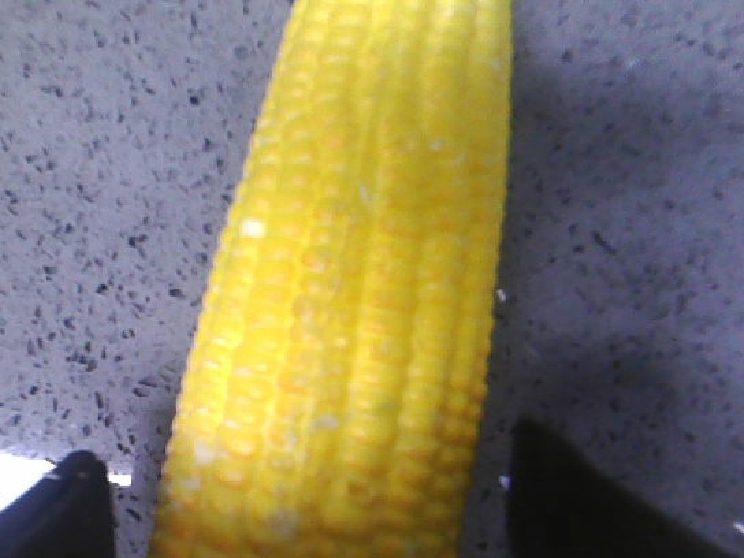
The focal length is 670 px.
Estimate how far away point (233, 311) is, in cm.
10.4
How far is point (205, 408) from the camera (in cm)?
10.3
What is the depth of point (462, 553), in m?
0.142
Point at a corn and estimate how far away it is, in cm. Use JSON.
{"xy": [316, 468], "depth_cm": 9.8}
